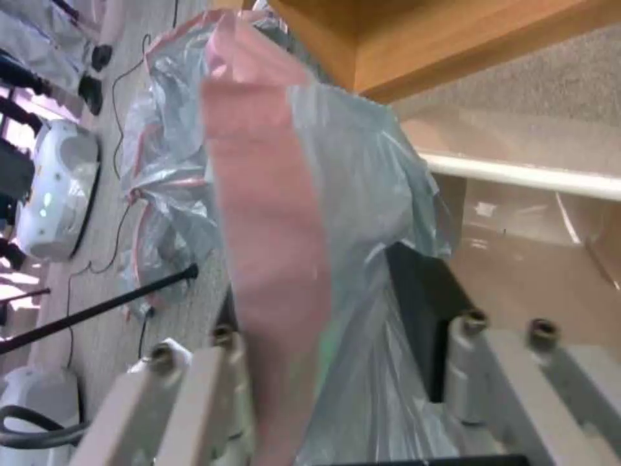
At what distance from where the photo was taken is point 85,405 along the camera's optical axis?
1233 millimetres

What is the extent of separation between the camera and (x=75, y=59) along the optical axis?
6.282ft

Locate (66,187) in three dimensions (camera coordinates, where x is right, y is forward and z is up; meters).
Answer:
(-1.216, 1.527, 0.175)

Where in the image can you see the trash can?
(517, 173)

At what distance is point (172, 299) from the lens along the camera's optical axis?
93.1cm

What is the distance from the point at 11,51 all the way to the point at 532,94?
2.399 meters

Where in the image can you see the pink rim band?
(272, 213)

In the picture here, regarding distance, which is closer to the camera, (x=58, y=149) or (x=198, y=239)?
(x=198, y=239)

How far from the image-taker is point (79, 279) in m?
1.568

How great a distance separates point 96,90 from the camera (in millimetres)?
1899

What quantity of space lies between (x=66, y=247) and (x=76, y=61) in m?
0.927

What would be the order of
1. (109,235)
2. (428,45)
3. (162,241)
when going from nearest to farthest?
(428,45), (162,241), (109,235)

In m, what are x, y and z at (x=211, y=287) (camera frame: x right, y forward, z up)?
(-0.273, 0.846, -0.107)

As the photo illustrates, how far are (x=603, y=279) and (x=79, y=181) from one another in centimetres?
195.0

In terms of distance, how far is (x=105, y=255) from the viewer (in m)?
1.422

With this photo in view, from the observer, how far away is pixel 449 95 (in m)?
0.537

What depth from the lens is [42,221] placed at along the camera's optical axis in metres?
1.505

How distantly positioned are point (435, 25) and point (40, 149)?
6.187 ft

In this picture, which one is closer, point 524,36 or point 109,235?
point 524,36
